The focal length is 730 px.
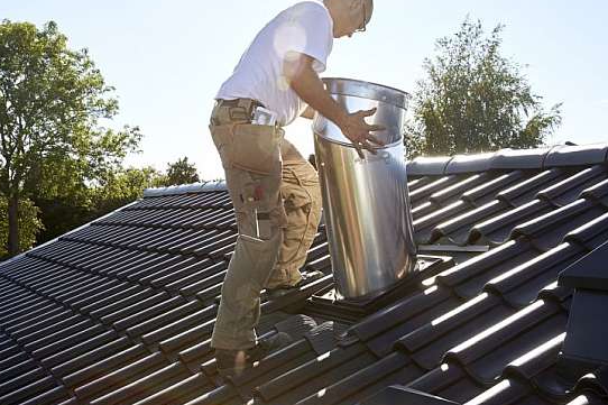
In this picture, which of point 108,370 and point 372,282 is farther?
point 108,370

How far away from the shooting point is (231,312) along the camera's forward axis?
9.95ft

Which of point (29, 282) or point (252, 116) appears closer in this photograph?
point (252, 116)

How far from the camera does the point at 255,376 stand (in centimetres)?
290

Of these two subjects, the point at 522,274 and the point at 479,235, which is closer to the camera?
the point at 522,274

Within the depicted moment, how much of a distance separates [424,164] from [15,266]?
20.4 ft

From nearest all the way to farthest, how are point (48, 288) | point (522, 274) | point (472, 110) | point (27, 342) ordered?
point (522, 274), point (27, 342), point (48, 288), point (472, 110)

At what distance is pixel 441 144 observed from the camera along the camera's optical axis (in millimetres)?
33366

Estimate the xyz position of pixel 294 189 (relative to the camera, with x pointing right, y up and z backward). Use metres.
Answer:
(-0.05, 0.07, -3.78)

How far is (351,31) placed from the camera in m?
3.29

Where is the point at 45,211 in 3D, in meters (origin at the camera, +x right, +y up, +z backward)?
(-13.03, -0.46, -36.19)

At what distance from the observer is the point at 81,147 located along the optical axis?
1255 inches

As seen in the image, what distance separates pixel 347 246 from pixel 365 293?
0.21 metres

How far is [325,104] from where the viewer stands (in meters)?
2.87

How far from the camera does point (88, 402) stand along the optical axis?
348cm

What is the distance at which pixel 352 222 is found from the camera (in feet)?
10.1

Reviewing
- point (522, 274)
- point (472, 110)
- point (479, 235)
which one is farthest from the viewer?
point (472, 110)

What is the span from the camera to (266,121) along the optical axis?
3.10 m

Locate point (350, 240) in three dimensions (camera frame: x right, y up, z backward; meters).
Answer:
(0.20, -0.16, -3.11)

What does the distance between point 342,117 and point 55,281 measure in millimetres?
5130

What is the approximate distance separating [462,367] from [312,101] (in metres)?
1.19

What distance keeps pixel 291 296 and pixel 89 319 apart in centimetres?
200

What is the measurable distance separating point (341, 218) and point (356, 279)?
0.91 feet
